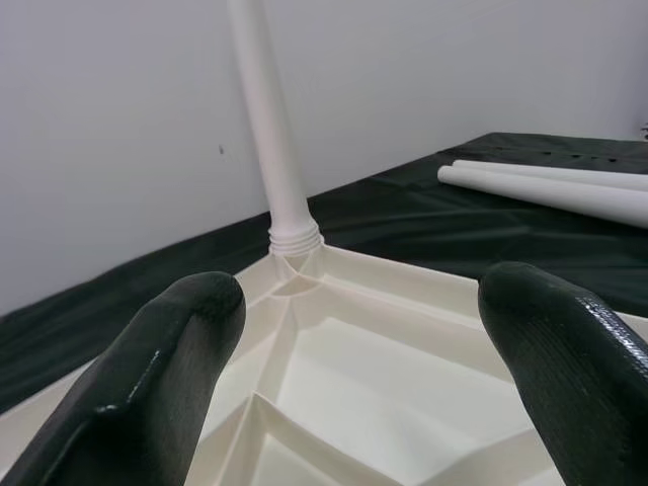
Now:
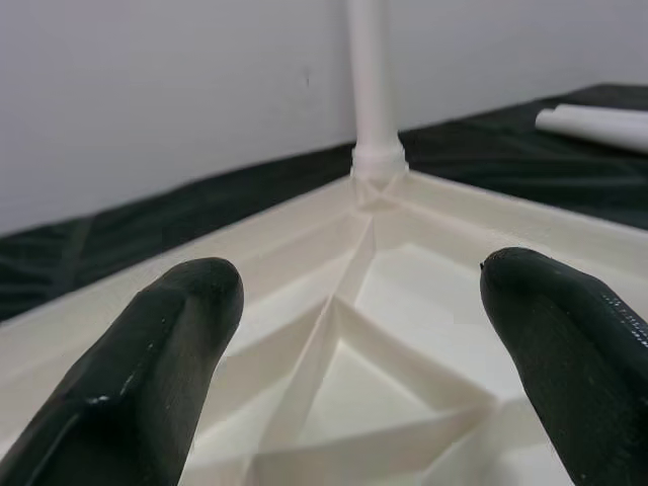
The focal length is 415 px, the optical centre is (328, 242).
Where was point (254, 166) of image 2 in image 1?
[176, 244]
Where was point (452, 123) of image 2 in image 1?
[364, 181]
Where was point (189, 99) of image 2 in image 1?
[101, 188]
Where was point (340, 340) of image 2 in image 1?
[267, 435]
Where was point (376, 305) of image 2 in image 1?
[301, 390]
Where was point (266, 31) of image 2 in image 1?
[175, 117]
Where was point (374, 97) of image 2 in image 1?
[282, 182]
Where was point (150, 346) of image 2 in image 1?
on the gripper
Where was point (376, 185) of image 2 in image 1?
[294, 262]
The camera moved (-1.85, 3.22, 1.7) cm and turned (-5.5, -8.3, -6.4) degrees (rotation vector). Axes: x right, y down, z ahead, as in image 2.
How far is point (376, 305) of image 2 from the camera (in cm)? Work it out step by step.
Same point in image 1: (301, 390)
Lens distortion: small
With the camera's turn undone = (301, 390) rotated by (5.5, 8.3, 6.4) degrees = (347, 346)
Shift in y = 346 - 305 = 41 px
Pixels from centre = 346 - 242 = 104 px
Depth = (focal length * move down - pixels from centre * move ahead) / shift = (415 * 3.22 - 104 * 1.7) / 41 = (1336.3 - 176.8) / 41 = 1159.5 / 41 = 28.3 cm
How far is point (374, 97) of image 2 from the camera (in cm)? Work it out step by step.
Same point in image 1: (282, 182)
Lens distortion: small
With the camera's turn undone = (282, 182) rotated by (5.5, 8.3, 6.4) degrees = (351, 140)
Shift in y = 140 - 97 = 43 px
Pixels from centre = 140 - 242 = -102 px
Depth = (focal length * move down - pixels from centre * move ahead) / shift = (415 * 3.22 - (-102) * 1.7) / 43 = (1336.3 - (-173.4)) / 43 = 1509.7 / 43 = 35.1 cm
